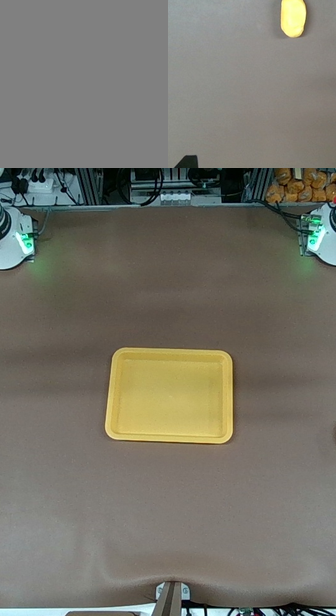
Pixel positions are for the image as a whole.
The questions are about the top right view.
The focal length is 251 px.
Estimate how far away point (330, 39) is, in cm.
58.1
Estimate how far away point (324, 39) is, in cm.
58.2
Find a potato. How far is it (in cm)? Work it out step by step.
Location: (293, 15)
Edges: (280, 15), (306, 15)
Span in pixels = 306 - 280 = 26 px
Physical span: about 5.4 cm
Depth = focal length * physical span / span in pixels = 251 * 5.4 / 26 = 52.1 cm
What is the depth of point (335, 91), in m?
0.61
